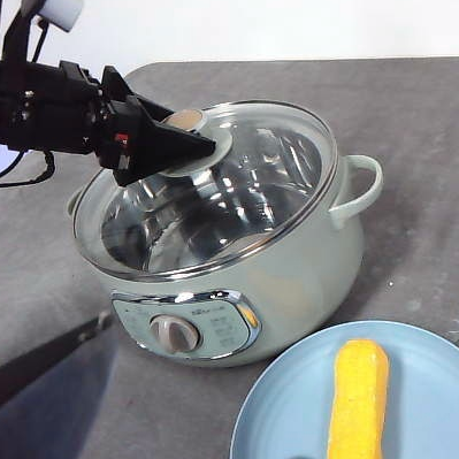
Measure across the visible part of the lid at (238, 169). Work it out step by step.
True span ~ 23.1 cm
Endpoints: (95, 265), (317, 117)
Span in pixels = sqrt((317 - 95)**2 + (265 - 117)**2) = 267 px
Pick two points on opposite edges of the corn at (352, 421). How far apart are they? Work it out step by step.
True span ~ 3.7 cm
Endpoints: (330, 420), (382, 424)
Span in pixels = sqrt((382 - 330)**2 + (424 - 420)**2) = 52 px
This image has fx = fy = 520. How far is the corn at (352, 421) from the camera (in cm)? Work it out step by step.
Distance from the camera = focal length * true span / span in pixels = 520 * 3.7 / 52 = 37.0 cm
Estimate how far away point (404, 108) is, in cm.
70.1
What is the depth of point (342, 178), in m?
0.428
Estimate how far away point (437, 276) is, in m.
0.483
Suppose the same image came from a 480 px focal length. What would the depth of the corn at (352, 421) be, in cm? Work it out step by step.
Distance from the camera = focal length * true span / span in pixels = 480 * 3.7 / 52 = 34.2 cm
